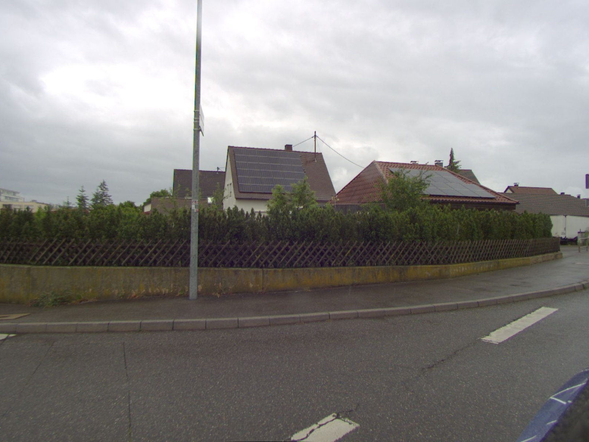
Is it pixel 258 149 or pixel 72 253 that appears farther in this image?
pixel 258 149

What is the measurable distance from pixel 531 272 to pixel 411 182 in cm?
506

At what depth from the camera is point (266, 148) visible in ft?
113

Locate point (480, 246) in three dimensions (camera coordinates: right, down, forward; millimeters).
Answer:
(5170, 684, 10621)

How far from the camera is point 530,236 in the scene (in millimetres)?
13659

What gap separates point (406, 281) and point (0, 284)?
362 inches

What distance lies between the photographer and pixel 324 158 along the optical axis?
3587 centimetres

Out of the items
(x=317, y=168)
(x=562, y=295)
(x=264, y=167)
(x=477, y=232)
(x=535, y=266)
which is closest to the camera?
(x=562, y=295)

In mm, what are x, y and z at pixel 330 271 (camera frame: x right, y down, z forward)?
(791, 1089, 8336)

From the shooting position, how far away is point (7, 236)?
7.80 meters

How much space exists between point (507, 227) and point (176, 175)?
45983 mm

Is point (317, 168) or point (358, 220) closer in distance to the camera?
point (358, 220)

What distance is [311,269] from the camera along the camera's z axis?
8.15 m

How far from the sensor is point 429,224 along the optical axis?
9.51m

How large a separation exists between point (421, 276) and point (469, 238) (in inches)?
109

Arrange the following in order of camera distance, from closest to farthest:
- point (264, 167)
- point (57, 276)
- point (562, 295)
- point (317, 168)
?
point (57, 276)
point (562, 295)
point (264, 167)
point (317, 168)

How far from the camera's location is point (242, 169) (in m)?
31.7

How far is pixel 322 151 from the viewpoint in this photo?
3635cm

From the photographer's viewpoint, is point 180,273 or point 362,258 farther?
point 362,258

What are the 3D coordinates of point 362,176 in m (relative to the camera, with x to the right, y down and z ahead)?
(4.18, -2.62, 22.92)

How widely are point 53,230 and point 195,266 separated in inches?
131

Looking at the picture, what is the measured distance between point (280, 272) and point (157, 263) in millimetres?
2699

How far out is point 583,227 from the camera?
105ft
